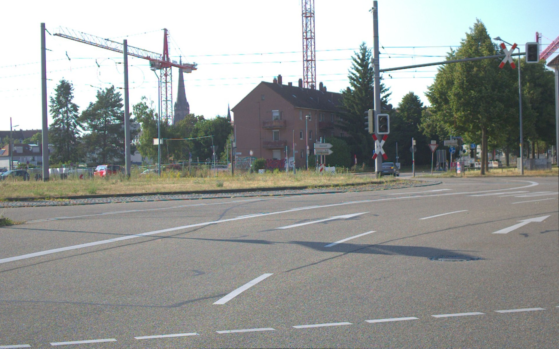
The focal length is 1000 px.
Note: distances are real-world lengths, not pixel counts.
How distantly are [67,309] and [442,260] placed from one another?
6456 millimetres

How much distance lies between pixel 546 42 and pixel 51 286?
39.3m

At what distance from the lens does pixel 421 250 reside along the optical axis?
1574cm

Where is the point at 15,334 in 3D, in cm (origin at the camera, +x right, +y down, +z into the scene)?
(-225, 139, 857)

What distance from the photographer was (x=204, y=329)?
28.9 feet

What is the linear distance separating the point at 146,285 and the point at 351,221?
10.5m

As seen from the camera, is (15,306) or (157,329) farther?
(15,306)

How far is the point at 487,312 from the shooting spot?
381 inches

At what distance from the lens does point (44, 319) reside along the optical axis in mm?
9337

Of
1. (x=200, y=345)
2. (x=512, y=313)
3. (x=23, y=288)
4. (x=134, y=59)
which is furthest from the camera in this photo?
(x=134, y=59)

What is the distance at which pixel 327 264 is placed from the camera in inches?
549

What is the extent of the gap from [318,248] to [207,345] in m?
8.29

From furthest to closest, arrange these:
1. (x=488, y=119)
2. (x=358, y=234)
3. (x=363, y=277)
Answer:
(x=488, y=119), (x=358, y=234), (x=363, y=277)

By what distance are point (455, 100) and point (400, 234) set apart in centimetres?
6203

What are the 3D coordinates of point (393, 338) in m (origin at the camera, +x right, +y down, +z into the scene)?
(0.97, 1.40, 8.38)

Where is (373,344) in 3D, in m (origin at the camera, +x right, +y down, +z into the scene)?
(0.77, 1.39, 8.06)

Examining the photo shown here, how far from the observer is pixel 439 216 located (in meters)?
22.7

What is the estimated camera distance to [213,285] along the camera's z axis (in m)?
11.7

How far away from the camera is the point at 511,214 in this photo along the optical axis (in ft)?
75.8

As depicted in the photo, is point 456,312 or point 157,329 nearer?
point 157,329

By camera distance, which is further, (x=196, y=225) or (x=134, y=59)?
(x=134, y=59)

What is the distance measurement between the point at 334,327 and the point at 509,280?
4016 millimetres

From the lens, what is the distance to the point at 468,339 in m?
8.33
